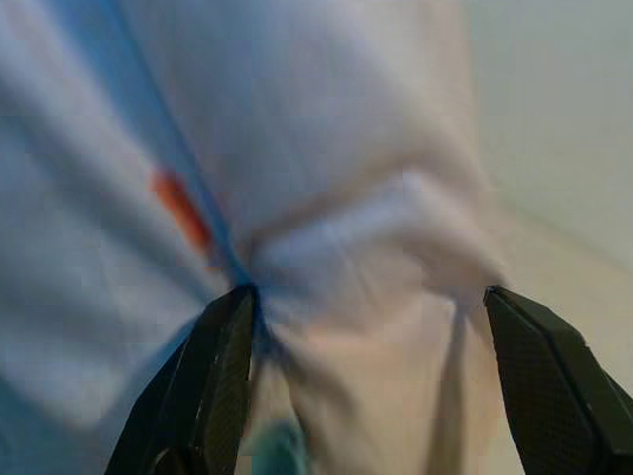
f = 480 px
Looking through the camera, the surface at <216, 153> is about nine centimetres away.
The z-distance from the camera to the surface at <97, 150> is nine centimetres.
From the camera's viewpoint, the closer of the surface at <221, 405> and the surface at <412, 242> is the surface at <221, 405>.
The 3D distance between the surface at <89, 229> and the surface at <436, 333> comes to eight centimetres.
